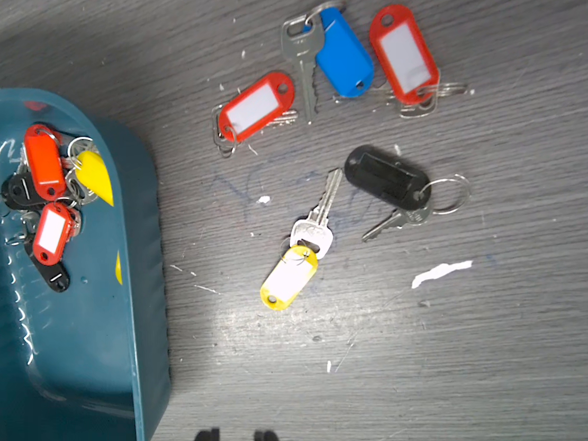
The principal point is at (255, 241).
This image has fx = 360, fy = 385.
**Question:** Give the position of the black-tagged key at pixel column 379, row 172 in the camera frame (x right, y down, z forward), in centimetres.
**Answer:** [7.6, -3.8, 20.3]

**Question:** What is the position of the yellow tag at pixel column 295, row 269 in centimetres, measured from the camera along the axes x right, y down, z forward?
**Answer:** [3.1, 1.6, 23.0]

